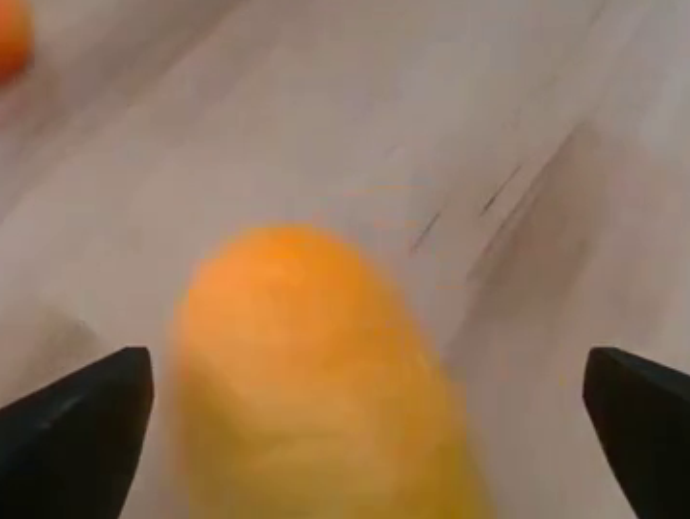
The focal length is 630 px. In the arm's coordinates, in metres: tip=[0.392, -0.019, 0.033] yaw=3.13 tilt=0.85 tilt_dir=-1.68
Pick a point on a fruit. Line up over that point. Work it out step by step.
Fruit: pixel (313, 423)
Where the gripper would land: (362, 402)
Error right in the picture: about -0.010 m
Error up in the picture: about -0.004 m
Picture right, in the arm's axes = (cos(yaw), sin(yaw)) = (cos(3.13), sin(3.13)) = (-1.000, 0.012)
Picture up, in the arm's axes = (-sin(yaw), cos(yaw)) = (-0.012, -1.000)
Move = error right * picture right + error up * picture up = -0.010 * (-1.000, 0.012) + (-0.004) * (-0.012, -1.000) = (0.010, 0.004) m
Goal = tip + move = (0.392, -0.019) + (0.010, 0.004) = (0.402, -0.015) m
Distance to move = sqrt(0.010^2 + 0.004^2) = 0.011 m
Lined up before the move (within 0.02 m)? 0.011 < 0.02, so yes
